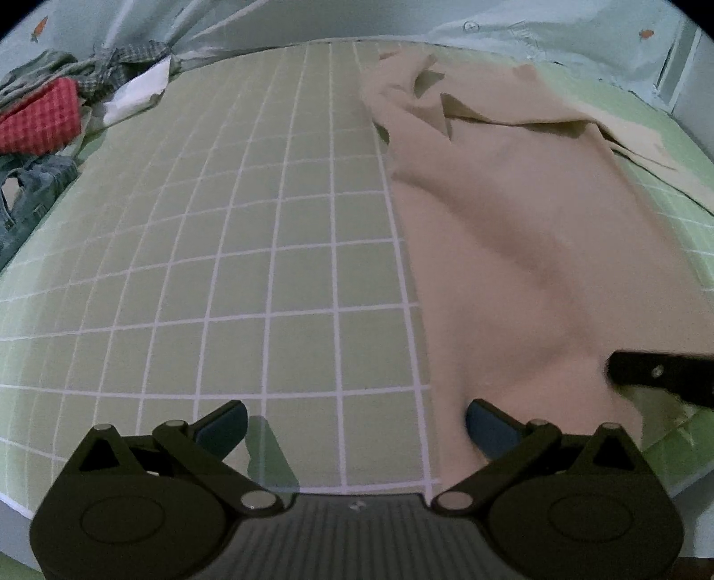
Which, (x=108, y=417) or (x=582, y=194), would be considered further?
(x=582, y=194)

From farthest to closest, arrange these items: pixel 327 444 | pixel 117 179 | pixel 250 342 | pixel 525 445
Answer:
pixel 117 179, pixel 250 342, pixel 327 444, pixel 525 445

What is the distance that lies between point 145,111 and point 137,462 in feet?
1.707

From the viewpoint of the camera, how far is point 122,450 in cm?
6.9

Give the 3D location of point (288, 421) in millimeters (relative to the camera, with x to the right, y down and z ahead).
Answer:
(-32, 47, 152)

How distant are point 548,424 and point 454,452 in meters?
0.058

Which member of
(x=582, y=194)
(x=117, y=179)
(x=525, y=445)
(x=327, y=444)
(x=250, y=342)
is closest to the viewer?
(x=525, y=445)

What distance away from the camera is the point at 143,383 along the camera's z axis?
16.2 cm

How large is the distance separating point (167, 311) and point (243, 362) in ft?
0.221

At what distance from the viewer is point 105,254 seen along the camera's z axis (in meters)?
0.212

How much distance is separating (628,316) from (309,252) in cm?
21.5

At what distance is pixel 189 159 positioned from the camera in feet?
0.854

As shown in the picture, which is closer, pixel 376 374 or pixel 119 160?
pixel 376 374

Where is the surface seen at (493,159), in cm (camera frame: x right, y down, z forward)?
(11.5, -13.4, 23.4)

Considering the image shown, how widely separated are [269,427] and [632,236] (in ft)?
0.989

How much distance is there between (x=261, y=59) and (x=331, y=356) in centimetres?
51.5

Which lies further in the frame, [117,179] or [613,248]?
[117,179]

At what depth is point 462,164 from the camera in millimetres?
212

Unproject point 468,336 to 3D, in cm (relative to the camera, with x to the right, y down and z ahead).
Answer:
(5.9, 0.7, 16.6)

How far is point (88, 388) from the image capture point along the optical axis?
0.528 feet

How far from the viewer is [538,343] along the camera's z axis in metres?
0.159

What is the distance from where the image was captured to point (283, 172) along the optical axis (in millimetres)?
236

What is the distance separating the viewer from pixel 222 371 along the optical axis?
0.540ft
